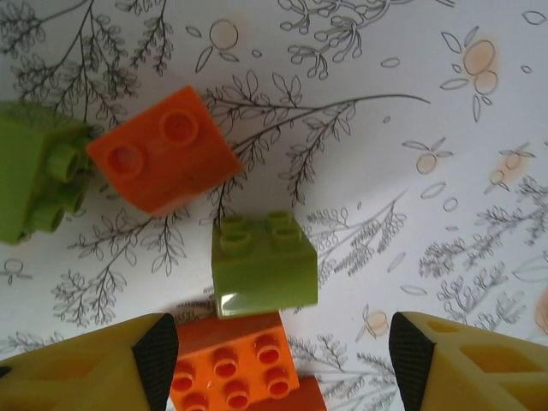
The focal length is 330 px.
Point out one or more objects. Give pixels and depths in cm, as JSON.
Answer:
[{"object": "lime green brick", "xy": [264, 266], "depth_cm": 10.1}, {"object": "tilted orange brick", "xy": [162, 158], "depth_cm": 8.6}, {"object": "flat orange brick", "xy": [232, 377], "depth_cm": 12.0}, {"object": "tabletop", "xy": [445, 257], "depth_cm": 14.8}]

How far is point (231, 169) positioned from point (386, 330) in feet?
0.360

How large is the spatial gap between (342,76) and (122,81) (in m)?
0.073

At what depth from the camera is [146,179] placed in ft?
0.287

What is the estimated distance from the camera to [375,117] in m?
0.123

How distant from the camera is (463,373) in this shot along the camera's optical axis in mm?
59

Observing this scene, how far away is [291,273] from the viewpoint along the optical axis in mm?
103

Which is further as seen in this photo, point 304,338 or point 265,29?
point 304,338

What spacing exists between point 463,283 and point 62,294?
170mm

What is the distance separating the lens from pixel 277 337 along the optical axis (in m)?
0.123

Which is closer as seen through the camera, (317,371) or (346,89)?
(346,89)

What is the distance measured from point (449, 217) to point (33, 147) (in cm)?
14.8

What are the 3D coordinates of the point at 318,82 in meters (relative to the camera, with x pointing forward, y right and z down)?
(0.116, 0.015, -0.043)

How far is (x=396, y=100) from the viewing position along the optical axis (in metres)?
0.123

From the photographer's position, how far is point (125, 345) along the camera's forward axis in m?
0.071

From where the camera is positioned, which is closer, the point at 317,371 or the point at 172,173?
the point at 172,173

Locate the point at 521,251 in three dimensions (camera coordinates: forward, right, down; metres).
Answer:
(0.155, 0.115, 0.021)

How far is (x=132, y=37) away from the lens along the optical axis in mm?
102
